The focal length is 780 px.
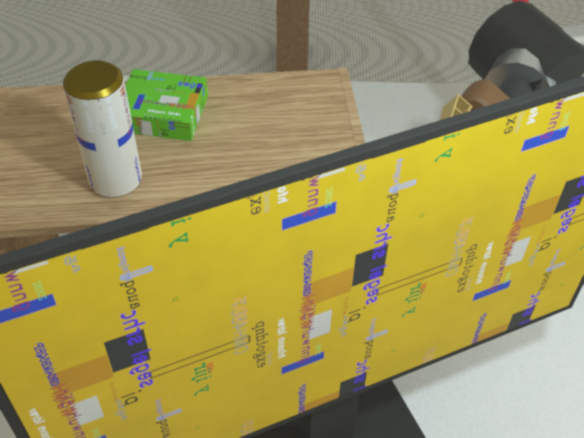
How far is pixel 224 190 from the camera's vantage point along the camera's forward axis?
494 mm

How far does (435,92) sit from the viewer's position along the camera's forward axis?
4.353 ft

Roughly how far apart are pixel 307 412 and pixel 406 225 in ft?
0.857

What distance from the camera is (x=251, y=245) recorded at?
54.0 cm

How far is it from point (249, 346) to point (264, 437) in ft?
1.015

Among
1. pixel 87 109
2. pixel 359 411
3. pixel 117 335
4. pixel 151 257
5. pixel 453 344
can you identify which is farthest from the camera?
pixel 359 411

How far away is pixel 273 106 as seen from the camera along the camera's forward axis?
2.858 feet

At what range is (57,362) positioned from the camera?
54.3 cm

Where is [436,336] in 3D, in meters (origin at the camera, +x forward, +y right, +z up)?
(0.769, 0.142, -0.115)

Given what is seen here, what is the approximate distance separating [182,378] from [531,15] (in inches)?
25.15

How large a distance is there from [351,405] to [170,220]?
1.367 ft

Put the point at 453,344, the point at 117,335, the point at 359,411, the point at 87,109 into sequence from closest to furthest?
the point at 117,335
the point at 87,109
the point at 453,344
the point at 359,411

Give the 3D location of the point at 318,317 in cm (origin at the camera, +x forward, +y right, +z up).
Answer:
(64.8, 2.2, -8.1)

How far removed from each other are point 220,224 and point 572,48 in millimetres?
600

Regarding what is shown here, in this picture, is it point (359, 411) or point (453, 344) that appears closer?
point (453, 344)

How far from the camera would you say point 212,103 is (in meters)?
0.873

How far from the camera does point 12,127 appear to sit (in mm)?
844

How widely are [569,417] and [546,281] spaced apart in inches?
9.69

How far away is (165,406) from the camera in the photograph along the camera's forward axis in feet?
2.125

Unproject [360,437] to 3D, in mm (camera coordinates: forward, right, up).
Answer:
(907, 80, -253)

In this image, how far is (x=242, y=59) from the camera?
8.867 feet

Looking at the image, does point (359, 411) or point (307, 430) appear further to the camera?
point (359, 411)
